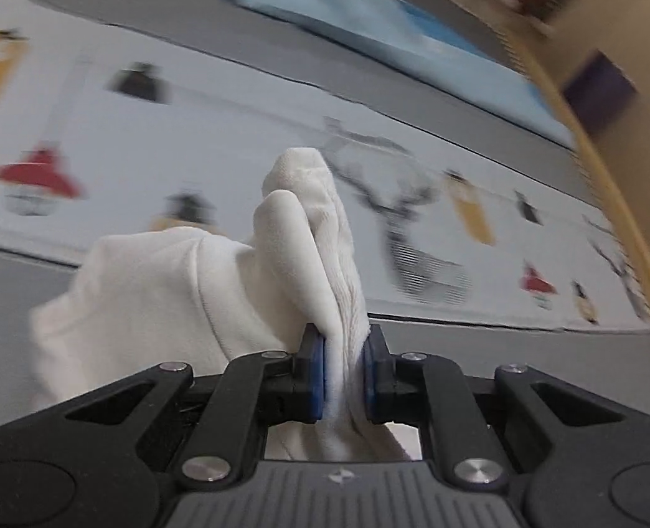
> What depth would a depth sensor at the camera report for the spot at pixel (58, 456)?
approx. 60 mm
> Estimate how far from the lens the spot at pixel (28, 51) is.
approx. 345 mm
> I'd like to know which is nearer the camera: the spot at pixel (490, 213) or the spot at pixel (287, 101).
the spot at pixel (287, 101)
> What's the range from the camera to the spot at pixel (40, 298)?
approx. 259 mm
